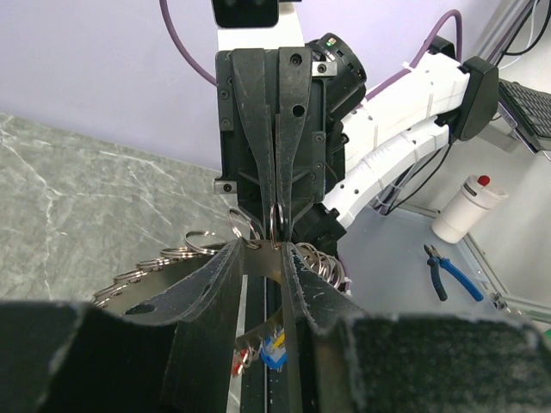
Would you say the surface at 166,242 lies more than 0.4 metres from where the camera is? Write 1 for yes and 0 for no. 1
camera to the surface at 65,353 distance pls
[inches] 1.3 inches
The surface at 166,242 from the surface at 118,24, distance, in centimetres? 39.7 centimetres
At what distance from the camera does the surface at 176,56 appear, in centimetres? 62.6 centimetres
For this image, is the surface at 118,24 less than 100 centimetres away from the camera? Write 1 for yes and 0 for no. 1
